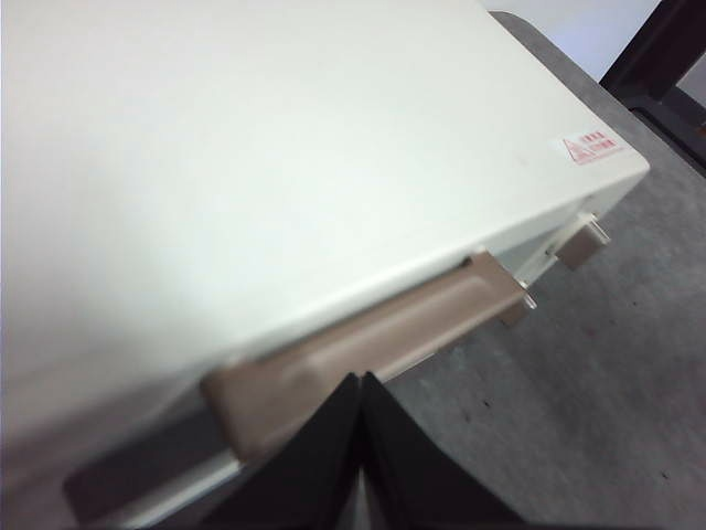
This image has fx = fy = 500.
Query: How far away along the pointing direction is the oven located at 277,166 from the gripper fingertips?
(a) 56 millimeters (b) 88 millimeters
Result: b
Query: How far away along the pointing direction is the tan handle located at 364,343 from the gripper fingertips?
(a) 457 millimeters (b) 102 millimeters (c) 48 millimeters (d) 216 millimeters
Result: c
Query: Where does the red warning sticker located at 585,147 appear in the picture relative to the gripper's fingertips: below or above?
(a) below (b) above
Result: b
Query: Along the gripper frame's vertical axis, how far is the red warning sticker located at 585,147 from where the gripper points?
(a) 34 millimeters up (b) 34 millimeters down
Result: a
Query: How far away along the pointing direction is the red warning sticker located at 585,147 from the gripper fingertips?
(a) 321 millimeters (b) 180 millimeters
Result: b
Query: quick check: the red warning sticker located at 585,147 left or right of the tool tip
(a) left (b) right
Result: b
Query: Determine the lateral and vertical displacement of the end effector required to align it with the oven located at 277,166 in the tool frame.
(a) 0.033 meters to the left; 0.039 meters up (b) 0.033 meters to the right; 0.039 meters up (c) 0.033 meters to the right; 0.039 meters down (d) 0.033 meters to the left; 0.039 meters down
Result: a
